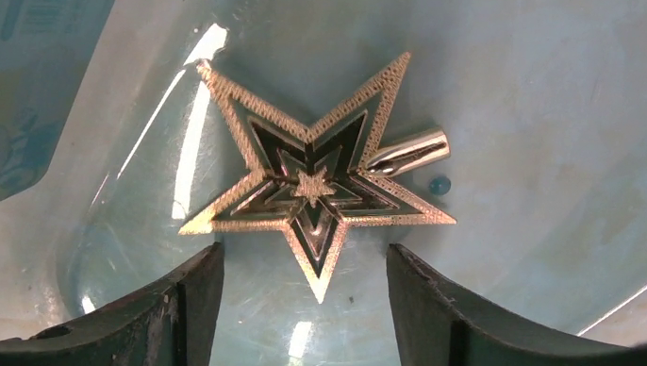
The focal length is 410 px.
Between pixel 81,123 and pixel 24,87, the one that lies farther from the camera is pixel 81,123.
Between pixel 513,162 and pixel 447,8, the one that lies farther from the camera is pixel 513,162.
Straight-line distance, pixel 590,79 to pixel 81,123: 16.2 centimeters.
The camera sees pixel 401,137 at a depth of 13.5 centimeters.
